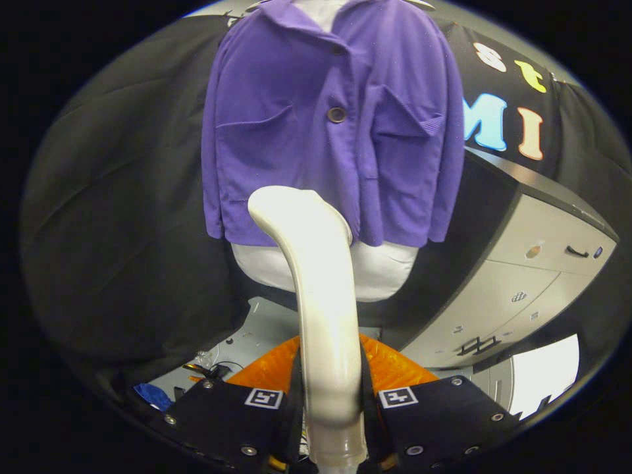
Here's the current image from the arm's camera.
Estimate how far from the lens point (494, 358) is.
approximately 57.6 centimetres

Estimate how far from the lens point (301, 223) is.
approximately 13.4 centimetres

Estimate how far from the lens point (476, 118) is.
approximately 53.2 centimetres

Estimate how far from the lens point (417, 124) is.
approximately 19.8 centimetres

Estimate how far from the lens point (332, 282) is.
approximately 11.4 centimetres

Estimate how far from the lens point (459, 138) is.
approximately 22.5 centimetres

